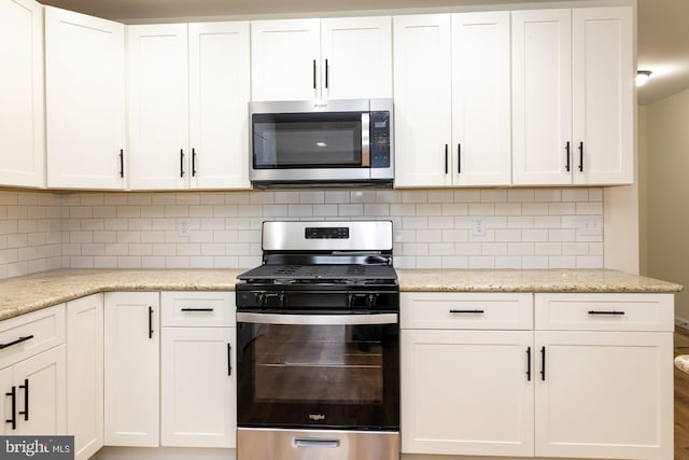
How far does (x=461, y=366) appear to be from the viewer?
80.1 inches

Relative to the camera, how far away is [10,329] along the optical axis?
1.56 meters

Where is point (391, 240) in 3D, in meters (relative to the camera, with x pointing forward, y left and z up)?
(2.53, -0.26, -0.06)

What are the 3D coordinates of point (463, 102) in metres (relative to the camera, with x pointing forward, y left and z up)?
(2.30, -0.61, 0.65)

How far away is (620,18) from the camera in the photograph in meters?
2.24

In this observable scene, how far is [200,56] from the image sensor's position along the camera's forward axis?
7.81 ft

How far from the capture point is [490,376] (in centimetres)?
203

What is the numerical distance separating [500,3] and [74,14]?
7.33 ft

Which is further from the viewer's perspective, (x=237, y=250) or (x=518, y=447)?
(x=237, y=250)

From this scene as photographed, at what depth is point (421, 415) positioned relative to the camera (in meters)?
2.05

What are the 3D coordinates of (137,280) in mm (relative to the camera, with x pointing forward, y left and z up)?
(2207, 1018, -249)

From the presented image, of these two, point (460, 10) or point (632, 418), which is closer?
point (632, 418)

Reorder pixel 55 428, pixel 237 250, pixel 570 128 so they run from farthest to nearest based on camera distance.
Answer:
pixel 237 250 → pixel 570 128 → pixel 55 428

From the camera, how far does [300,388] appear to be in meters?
2.03

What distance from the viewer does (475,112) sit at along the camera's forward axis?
230 cm

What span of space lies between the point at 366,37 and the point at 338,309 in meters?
1.39

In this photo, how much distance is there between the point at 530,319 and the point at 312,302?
98 cm

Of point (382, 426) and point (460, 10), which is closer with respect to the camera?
point (382, 426)

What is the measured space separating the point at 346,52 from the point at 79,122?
1.39 meters

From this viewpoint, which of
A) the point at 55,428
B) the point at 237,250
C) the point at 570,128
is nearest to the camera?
the point at 55,428

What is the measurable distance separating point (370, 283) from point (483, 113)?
106 cm

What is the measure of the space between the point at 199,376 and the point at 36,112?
1.46 m

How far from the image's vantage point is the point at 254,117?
2.29m
